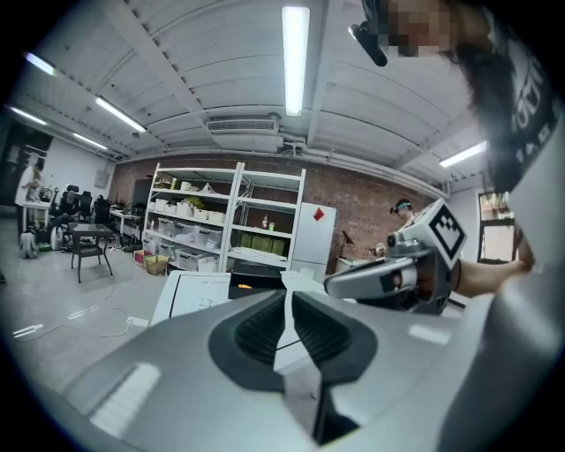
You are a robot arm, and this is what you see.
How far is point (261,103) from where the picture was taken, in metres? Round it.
1.62m
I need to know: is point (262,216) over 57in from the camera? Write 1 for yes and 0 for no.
1
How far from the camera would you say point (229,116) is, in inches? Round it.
76in
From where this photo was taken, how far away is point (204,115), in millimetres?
1759mm
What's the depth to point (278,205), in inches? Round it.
76in
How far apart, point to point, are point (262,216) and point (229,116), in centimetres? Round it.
199cm
